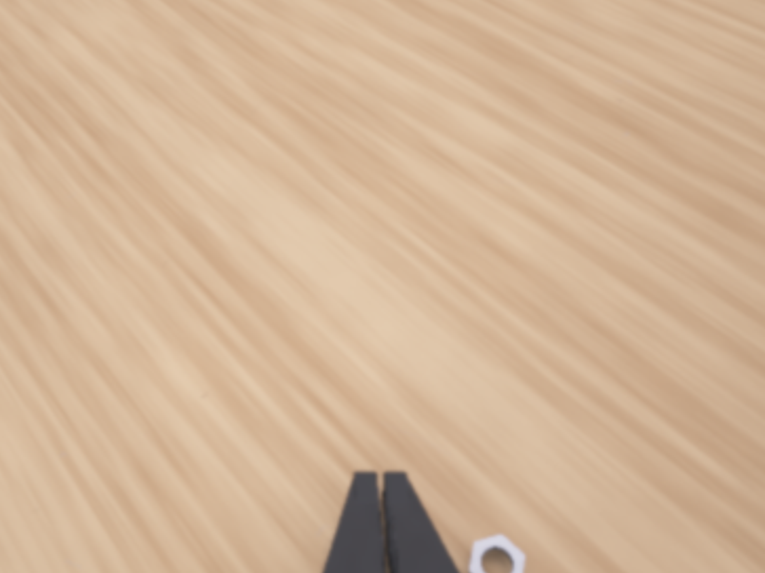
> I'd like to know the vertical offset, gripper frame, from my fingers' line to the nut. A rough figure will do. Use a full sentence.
In the gripper's frame, the nut sits relative to its pointing line, up or down, at 3 mm down.
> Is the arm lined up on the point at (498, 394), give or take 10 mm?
No
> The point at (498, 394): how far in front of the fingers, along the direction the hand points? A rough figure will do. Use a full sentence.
Along the gripper's pointing direction, the point at (498, 394) lies ahead of the fingertips by 17 mm.
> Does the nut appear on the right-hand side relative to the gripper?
Yes
